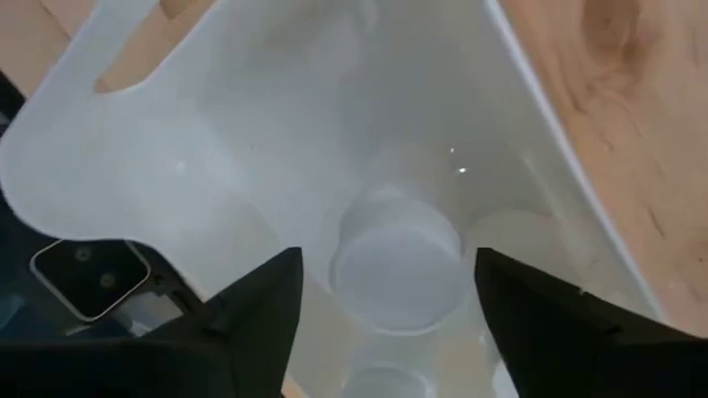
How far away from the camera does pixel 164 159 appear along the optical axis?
15.0cm

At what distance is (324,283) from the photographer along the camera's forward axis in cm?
19.7

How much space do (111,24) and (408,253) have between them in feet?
0.281

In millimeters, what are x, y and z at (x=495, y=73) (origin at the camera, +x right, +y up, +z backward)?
(52, 48, -136)

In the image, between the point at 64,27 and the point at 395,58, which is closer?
the point at 395,58

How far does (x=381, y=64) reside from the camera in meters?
0.142

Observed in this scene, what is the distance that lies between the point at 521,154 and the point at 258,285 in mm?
118

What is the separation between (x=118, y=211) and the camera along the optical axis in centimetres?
12.5

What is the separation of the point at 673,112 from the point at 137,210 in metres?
0.200

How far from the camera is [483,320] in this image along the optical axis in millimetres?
190

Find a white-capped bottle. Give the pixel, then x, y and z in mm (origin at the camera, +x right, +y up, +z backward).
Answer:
(396, 259), at (10, -15, -94)

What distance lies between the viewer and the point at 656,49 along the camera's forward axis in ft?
0.402

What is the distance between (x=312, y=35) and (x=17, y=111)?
0.170 m

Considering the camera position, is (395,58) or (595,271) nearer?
(395,58)

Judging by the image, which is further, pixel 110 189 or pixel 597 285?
pixel 597 285

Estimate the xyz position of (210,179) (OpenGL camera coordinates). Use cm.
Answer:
(-7.4, 1.0, -17.7)

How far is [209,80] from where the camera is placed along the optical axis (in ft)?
0.518

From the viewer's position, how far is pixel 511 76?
0.136 metres
